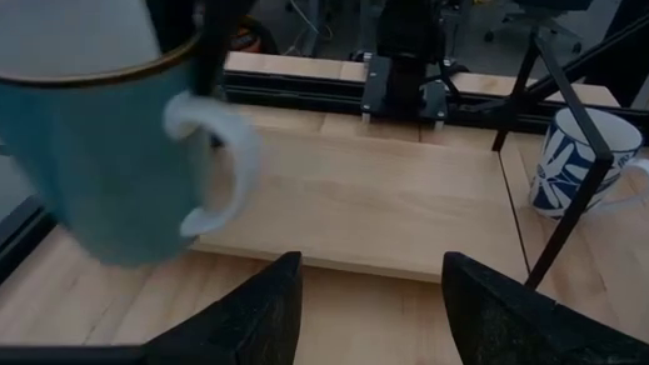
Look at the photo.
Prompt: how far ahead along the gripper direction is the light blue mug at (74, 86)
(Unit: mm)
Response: 47

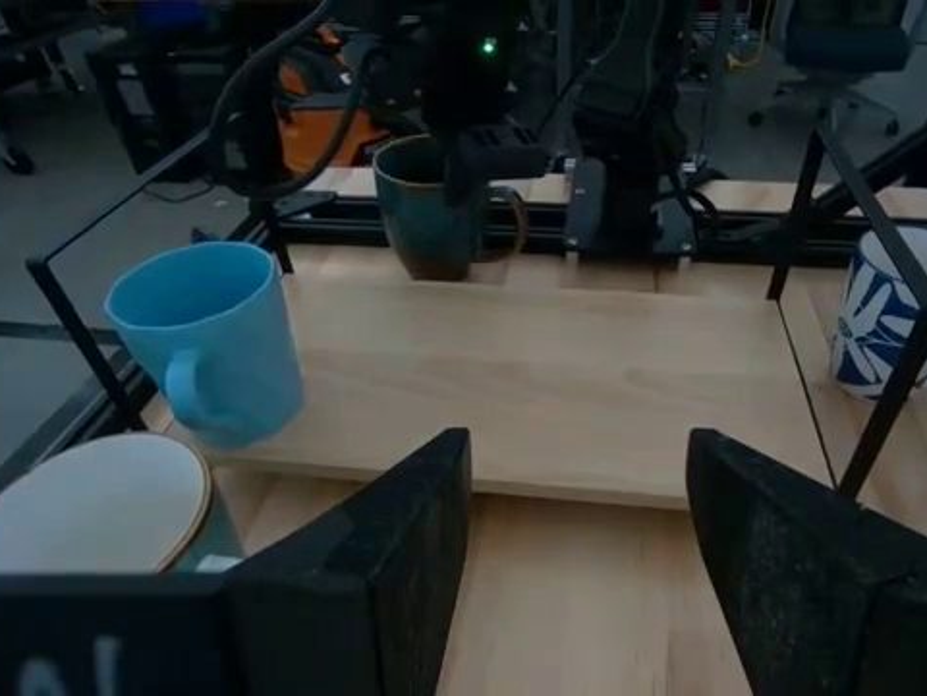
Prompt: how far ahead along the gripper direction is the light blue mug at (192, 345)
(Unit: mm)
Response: 201

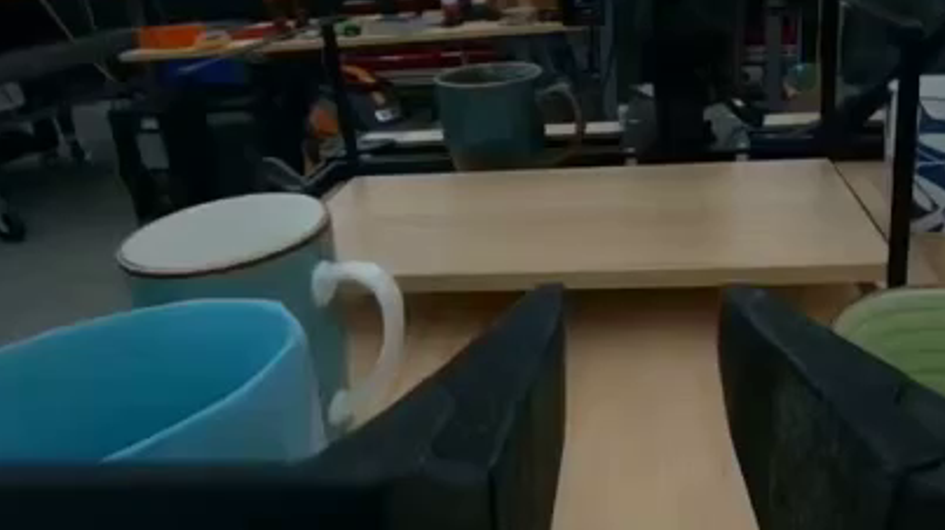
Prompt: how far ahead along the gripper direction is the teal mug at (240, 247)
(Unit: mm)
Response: 211

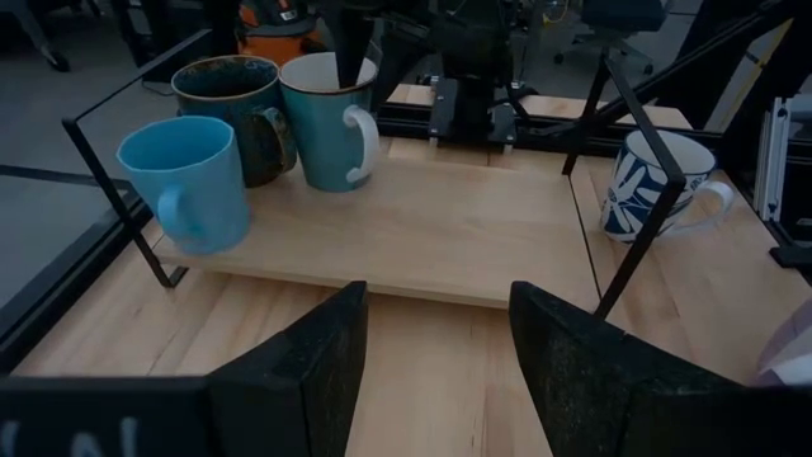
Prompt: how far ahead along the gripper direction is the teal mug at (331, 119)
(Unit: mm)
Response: 290

